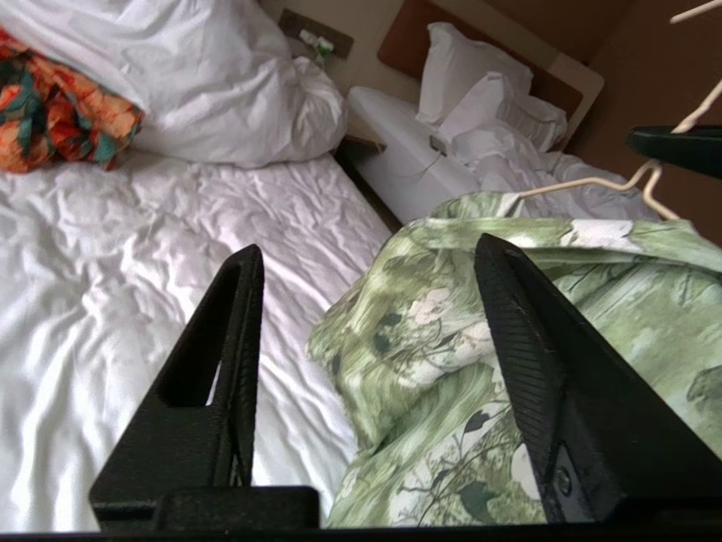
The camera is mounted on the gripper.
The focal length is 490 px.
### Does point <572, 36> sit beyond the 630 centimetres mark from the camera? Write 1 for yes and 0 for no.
0

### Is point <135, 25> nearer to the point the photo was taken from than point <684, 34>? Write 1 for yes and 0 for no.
1

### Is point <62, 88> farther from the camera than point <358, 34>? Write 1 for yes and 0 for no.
0

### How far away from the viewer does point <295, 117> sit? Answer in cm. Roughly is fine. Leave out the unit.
107

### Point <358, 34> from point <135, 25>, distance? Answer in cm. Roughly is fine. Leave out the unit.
138

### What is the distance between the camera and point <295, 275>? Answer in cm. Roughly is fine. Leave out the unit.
81

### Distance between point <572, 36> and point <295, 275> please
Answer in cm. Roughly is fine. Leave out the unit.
249

